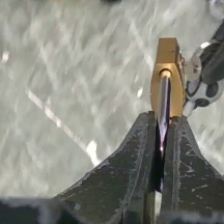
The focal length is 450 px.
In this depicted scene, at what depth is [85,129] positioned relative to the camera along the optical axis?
473 millimetres

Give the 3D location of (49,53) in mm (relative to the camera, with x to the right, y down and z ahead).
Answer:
(-63, -61, 476)

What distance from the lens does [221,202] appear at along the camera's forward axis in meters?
0.078

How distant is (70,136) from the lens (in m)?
0.468

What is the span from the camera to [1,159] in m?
0.449

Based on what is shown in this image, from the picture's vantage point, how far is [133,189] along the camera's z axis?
0.087 meters

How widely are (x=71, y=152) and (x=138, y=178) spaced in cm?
37.7

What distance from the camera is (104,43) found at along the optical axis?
19.42 inches

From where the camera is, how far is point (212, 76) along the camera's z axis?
258 mm

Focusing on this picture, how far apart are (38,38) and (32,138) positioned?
0.102 m

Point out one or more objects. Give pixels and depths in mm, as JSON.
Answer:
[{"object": "brass padlock", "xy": [167, 65], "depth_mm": 166}]

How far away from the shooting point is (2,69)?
0.462 meters

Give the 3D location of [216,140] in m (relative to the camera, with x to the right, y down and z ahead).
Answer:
(0.120, 0.033, 0.507)

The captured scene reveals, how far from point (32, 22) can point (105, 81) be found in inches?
3.80
